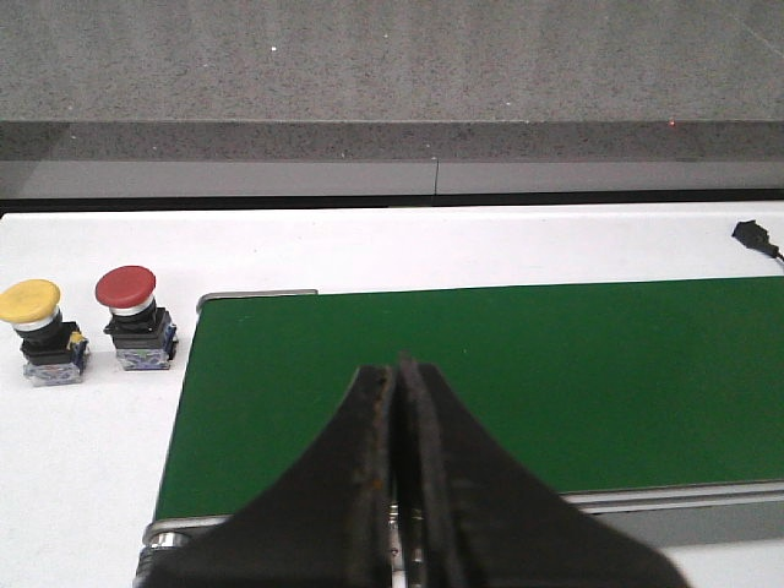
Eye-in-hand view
Input: How far away from the viewer does the red button seen at (126, 287) sit?
1. 0.405 metres
2. 0.646 metres
Output: 1
Input: To pick up the red button seen at (126, 287), how wide is it across?
1. 0.063 metres
2. 0.013 metres
3. 0.022 metres
4. 0.037 metres
Output: 4
Input: Tell me the distance from the viewpoint to the green conveyor belt seen at (643, 385).
1. 0.079 metres
2. 0.357 metres
3. 0.760 metres
4. 0.167 metres
Output: 2
